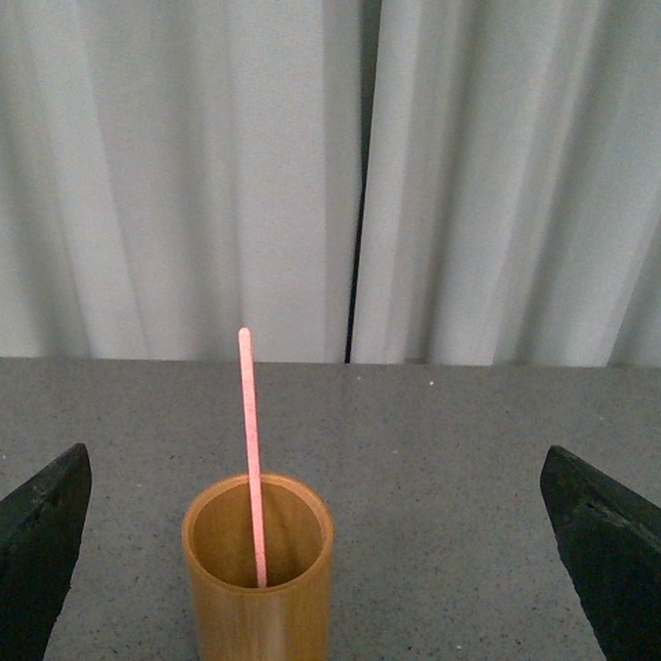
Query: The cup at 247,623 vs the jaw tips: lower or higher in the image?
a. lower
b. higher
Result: a.
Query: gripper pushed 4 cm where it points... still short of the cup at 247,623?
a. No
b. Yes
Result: b.
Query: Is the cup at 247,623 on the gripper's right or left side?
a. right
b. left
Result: b.
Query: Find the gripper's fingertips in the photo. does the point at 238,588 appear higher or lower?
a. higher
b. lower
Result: b.
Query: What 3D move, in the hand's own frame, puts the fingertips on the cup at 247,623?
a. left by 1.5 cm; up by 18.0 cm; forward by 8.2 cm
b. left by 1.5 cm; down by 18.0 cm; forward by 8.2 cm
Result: b.
